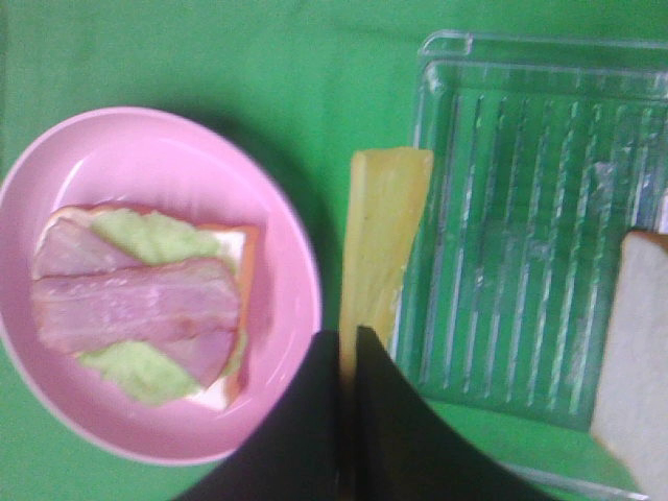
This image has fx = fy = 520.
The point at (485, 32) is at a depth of 26 cm.
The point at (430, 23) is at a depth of 27 cm.
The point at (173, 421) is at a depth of 32 cm.
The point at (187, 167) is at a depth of 30 cm.
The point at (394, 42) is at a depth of 27 cm.
